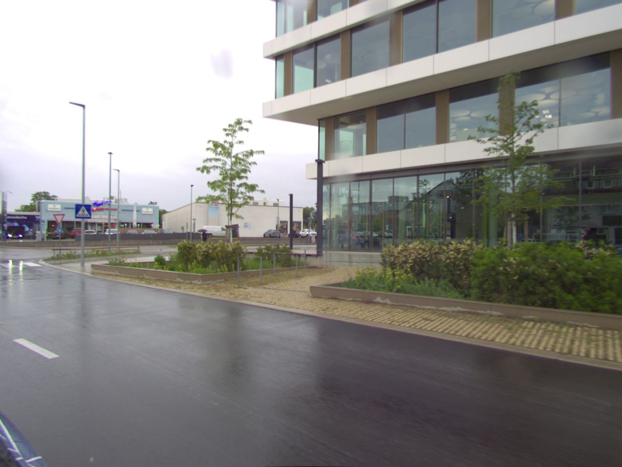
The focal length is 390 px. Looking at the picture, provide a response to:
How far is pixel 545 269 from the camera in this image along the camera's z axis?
21.5 ft

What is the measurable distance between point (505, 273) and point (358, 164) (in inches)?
742

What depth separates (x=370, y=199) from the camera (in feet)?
83.1

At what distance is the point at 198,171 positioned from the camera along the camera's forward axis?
17.5m

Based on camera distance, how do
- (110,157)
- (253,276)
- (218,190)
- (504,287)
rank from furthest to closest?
(110,157) → (218,190) → (253,276) → (504,287)

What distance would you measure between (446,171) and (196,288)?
54.4 feet

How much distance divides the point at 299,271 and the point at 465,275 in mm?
5712

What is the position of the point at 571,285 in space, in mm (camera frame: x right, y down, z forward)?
(4438, 860, 6636)

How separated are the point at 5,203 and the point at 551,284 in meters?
61.6

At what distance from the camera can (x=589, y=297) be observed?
6.21 m

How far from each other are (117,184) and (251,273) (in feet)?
111

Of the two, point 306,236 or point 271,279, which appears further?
point 306,236

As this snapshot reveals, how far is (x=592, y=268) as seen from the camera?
20.9 feet

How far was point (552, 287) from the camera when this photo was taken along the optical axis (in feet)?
22.1

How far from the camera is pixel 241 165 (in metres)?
16.4

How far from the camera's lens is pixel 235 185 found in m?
17.4

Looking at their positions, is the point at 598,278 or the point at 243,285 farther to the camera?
the point at 243,285

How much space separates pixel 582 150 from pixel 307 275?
49.4ft

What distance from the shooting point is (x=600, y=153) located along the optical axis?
709 inches

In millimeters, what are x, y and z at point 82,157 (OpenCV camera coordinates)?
(-11735, -3818, 19880)

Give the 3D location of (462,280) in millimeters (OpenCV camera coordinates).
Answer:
(3923, 1178, 10097)

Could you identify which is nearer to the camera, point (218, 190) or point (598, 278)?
point (598, 278)

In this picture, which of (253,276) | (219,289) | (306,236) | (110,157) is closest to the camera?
(219,289)
